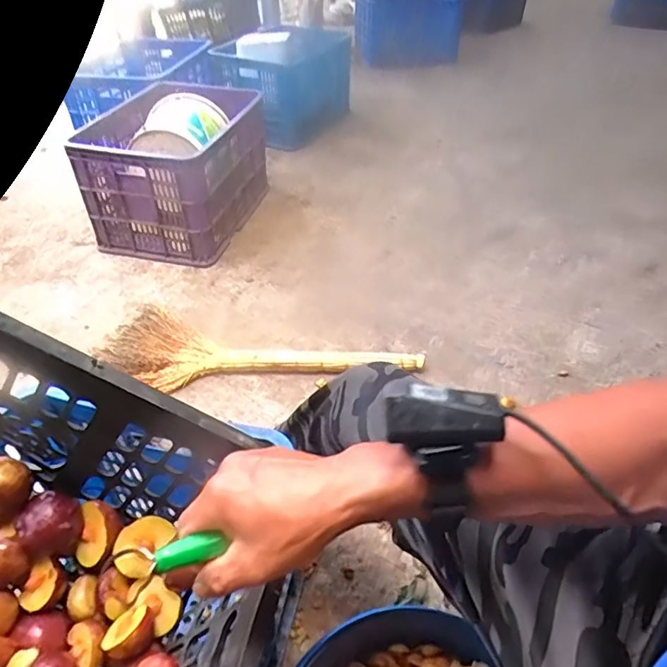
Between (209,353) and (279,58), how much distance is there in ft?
4.026

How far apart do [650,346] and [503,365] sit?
408mm

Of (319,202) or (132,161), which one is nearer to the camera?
(132,161)

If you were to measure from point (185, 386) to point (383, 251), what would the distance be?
28.96 inches

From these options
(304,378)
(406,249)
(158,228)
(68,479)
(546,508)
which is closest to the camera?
(546,508)

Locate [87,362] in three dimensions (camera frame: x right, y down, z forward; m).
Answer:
(-0.205, 0.024, 0.435)

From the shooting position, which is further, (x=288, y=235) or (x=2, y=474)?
(x=288, y=235)

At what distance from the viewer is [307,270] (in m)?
1.460

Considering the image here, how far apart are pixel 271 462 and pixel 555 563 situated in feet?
0.758

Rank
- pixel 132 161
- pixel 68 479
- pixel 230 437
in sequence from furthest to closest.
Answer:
pixel 132 161 > pixel 68 479 > pixel 230 437

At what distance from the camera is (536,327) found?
123.3 centimetres

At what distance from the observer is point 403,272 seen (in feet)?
4.715

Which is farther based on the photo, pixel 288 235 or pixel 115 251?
pixel 288 235

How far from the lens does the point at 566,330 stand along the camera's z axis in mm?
1261

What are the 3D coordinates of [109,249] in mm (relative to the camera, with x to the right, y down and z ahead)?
(-613, -229, 1431)

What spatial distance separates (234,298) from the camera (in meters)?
1.313

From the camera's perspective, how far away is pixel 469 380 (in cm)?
108.8

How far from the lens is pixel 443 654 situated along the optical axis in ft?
1.716

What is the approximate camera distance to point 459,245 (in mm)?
1551

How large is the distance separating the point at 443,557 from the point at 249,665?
16.8 centimetres

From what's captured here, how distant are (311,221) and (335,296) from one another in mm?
416

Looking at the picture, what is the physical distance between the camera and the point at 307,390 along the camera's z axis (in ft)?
3.540

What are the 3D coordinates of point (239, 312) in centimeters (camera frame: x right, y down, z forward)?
(-22.8, -5.0, 126.8)
